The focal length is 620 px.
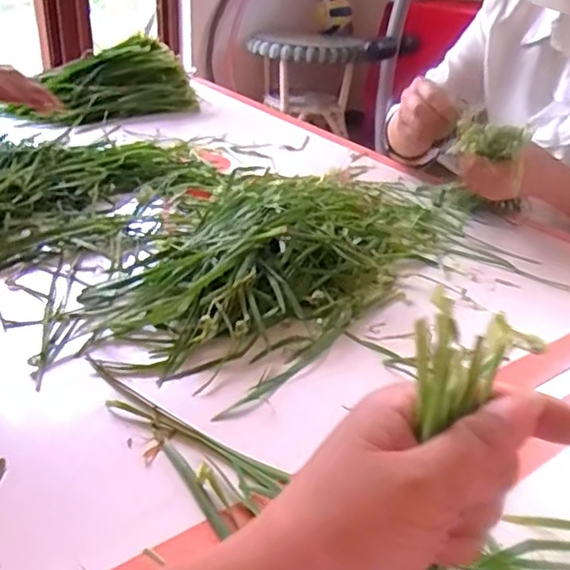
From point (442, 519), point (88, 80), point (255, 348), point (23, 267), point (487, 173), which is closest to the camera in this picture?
point (442, 519)

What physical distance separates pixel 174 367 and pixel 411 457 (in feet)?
1.085

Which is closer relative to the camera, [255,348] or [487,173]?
[255,348]

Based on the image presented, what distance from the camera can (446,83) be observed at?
102.0 centimetres

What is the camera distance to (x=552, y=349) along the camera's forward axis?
0.579m

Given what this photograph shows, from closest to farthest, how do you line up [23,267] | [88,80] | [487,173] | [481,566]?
[481,566]
[23,267]
[487,173]
[88,80]

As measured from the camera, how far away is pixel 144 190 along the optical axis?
33.23 inches

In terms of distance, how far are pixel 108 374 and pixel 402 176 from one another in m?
0.626

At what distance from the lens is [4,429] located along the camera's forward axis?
0.446m

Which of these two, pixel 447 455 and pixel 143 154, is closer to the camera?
pixel 447 455

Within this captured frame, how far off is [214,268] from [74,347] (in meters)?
0.149

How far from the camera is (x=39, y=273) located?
2.148ft

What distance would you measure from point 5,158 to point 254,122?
0.500m

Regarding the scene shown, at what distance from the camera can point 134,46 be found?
1228 millimetres

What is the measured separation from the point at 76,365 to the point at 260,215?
0.831 ft

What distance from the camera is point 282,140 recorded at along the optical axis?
1.108m

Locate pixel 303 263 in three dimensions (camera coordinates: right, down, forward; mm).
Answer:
(18, -22, 629)

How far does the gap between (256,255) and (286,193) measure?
0.478 ft

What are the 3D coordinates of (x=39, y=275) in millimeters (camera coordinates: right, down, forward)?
(-259, -10, 653)

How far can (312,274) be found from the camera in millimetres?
628

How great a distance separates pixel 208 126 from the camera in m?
1.158

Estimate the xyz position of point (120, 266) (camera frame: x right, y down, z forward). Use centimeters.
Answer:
(-17.4, -1.9, 65.8)
